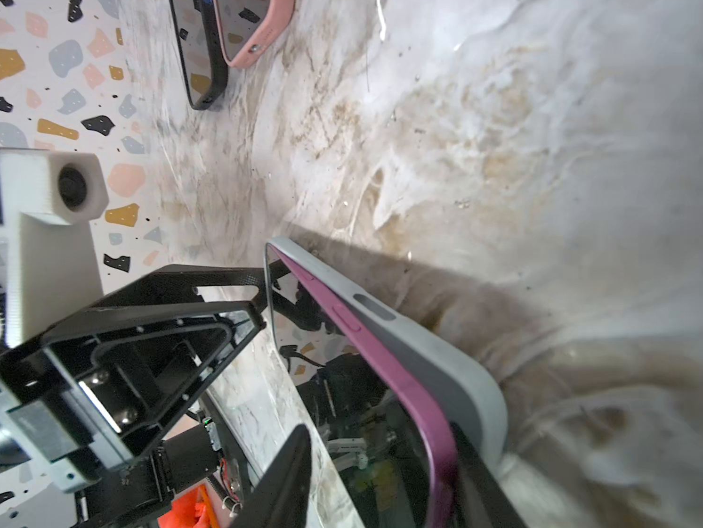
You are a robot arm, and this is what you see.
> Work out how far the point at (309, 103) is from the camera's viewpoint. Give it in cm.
14.5 centimetres
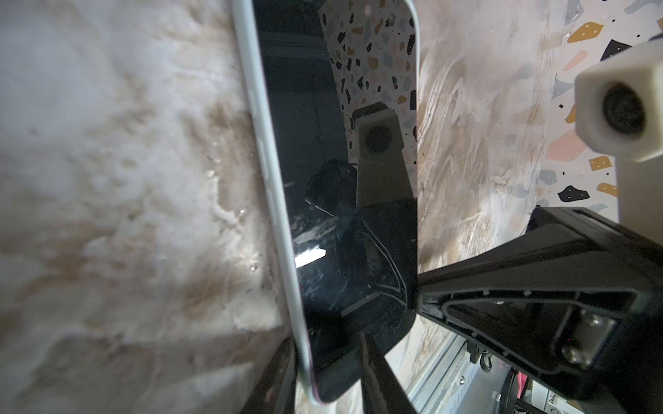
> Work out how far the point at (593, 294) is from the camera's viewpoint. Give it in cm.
9.2 centimetres
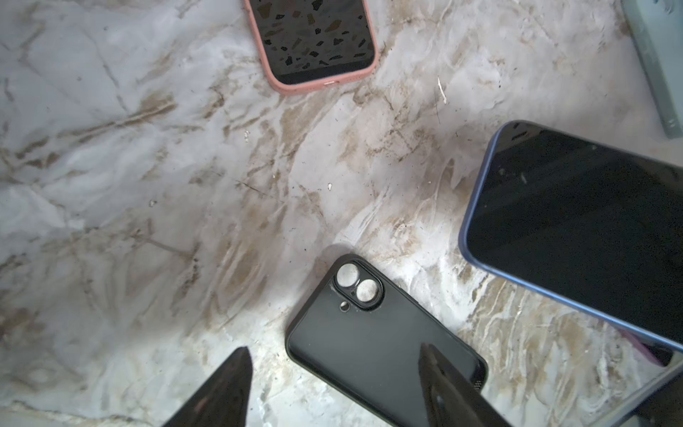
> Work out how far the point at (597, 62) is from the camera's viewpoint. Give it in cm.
21.9 centimetres
